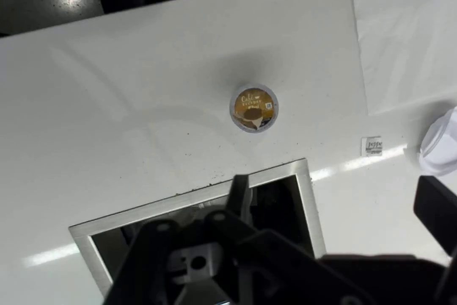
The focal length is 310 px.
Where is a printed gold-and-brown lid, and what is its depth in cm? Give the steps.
Pixel: (254, 103)
Edge pixels: (229, 108), (277, 108)
Apparent size = 277 - 229 = 48 px
Physical size ≈ 4.9 cm
Depth = focal length · physical size / apparent size = 310 · 4.9 / 48 = 31.6 cm
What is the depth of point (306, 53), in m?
0.354
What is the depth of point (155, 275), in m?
0.086
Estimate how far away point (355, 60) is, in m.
0.366
